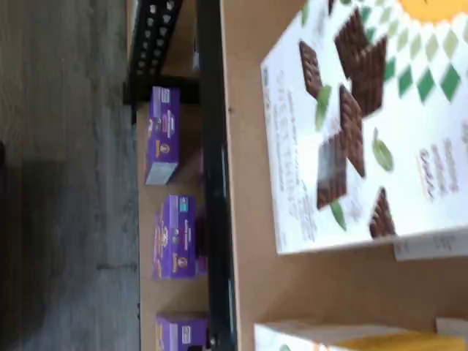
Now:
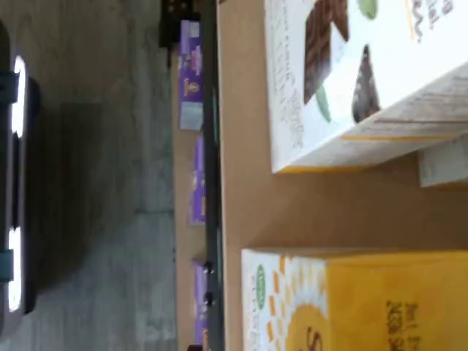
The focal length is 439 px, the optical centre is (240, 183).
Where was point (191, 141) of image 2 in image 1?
[156, 196]
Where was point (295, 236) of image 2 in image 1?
[299, 310]
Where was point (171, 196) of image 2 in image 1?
[134, 250]
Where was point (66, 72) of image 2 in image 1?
[29, 128]
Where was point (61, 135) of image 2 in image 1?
[22, 191]
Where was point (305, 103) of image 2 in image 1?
[318, 209]
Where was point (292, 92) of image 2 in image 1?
[302, 196]
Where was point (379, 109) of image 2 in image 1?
[394, 233]
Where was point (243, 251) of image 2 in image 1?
[255, 325]
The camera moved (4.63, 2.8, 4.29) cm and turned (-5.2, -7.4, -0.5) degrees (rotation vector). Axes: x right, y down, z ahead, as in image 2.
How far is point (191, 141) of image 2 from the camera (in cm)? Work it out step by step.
Match in image 1: (156, 196)
Lens distortion: small
With the camera's turn undone = (156, 196) rotated by (5.2, 7.4, 0.5) degrees = (214, 156)
Shift in x = 214 − 191 = 23 px
Pixels from centre = 214 − 240 = -26 px
Depth = (focal length × move right − pixels from centre × move ahead) ÷ shift = (439 × 4.63 − (-26) × 4.29) ÷ 23 = (2032.57 − (-111.54)) ÷ 23 = 2144.11 ÷ 23 = 93.2 cm
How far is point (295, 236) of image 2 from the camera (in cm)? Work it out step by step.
Match in image 1: (299, 310)
Lens distortion: small
With the camera's turn undone = (299, 310) rotated by (5.2, 7.4, 0.5) degrees = (355, 271)
Shift in x = 355 − 295 = 60 px
Pixels from centre = 355 − 240 = 115 px
Depth = (focal length × move right − pixels from centre × move ahead) ÷ shift = (439 × 4.63 − 115 × 4.29) ÷ 60 = (2032.57 − 493.35) ÷ 60 = 1539.22 ÷ 60 = 25.7 cm
